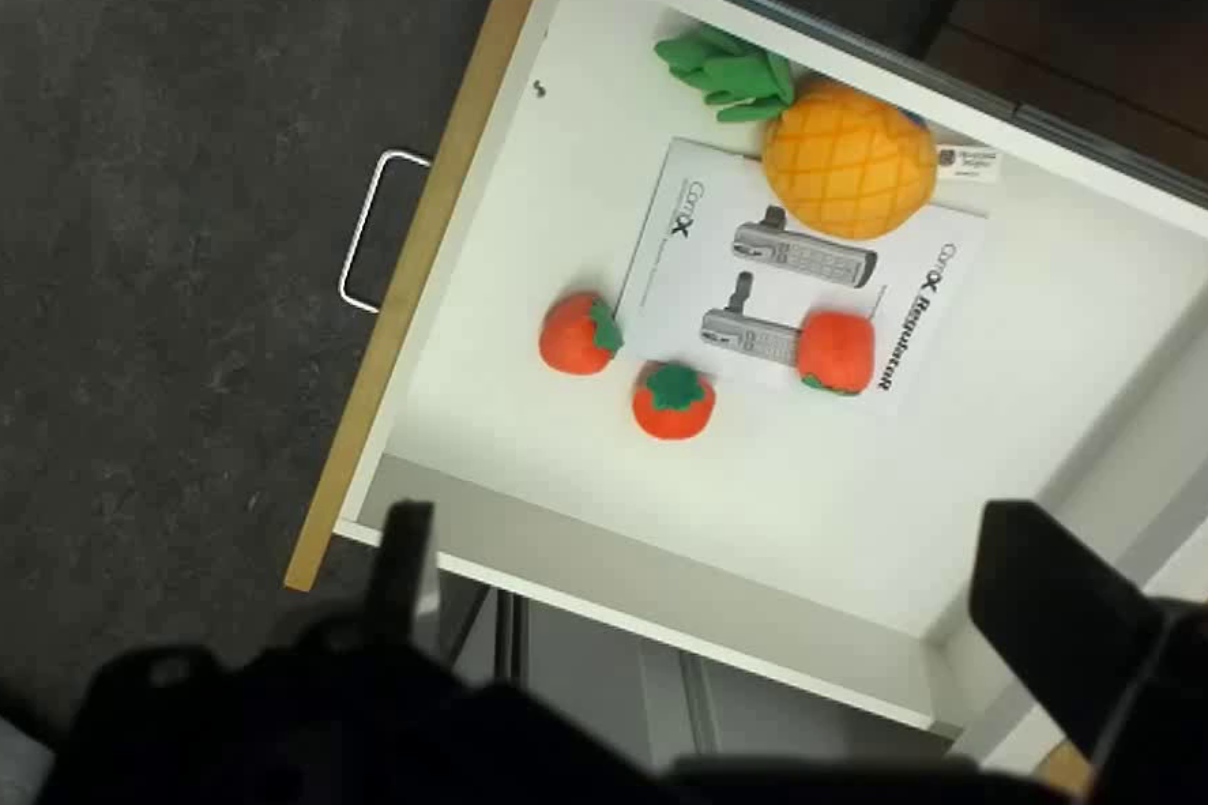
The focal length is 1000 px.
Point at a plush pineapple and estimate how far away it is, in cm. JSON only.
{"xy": [847, 157], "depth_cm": 54.7}
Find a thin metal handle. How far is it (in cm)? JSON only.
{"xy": [392, 154], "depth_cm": 133.6}
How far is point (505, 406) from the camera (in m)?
0.71
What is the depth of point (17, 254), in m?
1.48
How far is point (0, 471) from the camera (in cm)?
167.3
